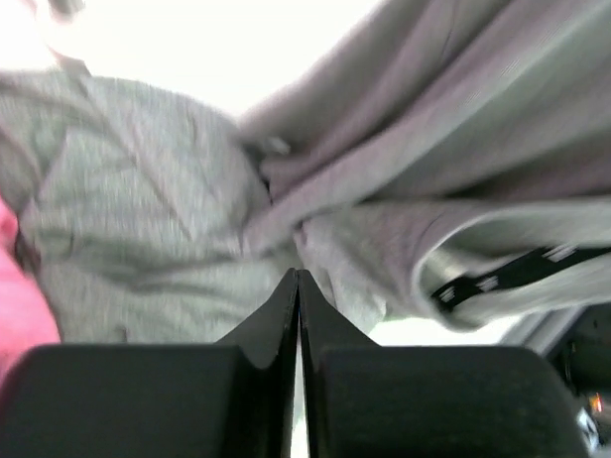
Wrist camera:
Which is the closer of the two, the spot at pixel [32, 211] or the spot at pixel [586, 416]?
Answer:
spot at pixel [32, 211]
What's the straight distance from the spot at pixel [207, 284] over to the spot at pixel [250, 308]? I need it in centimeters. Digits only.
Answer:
4.4
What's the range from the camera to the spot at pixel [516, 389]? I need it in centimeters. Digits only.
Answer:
3.2
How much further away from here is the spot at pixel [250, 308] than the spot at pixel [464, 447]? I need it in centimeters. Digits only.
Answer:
30.5
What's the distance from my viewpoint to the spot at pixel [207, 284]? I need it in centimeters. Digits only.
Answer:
31.7
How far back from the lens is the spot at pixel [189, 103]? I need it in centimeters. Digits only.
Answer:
31.0
